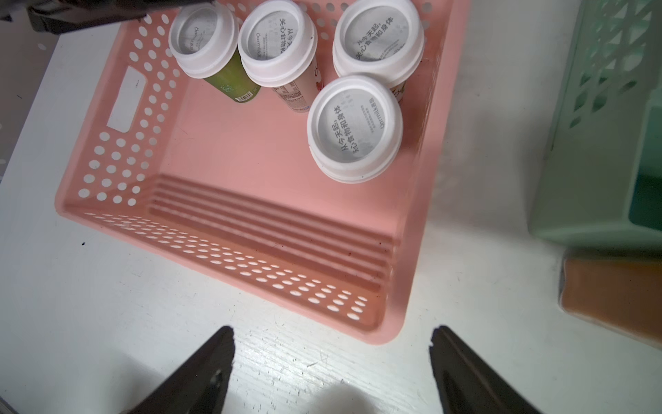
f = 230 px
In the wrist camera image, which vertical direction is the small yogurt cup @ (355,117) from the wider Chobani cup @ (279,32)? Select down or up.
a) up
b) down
b)
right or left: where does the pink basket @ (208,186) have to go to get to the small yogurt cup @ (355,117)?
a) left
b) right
b)
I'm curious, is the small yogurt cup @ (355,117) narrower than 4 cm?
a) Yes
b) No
b)
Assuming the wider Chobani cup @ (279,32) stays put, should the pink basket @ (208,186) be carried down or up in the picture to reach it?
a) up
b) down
a)
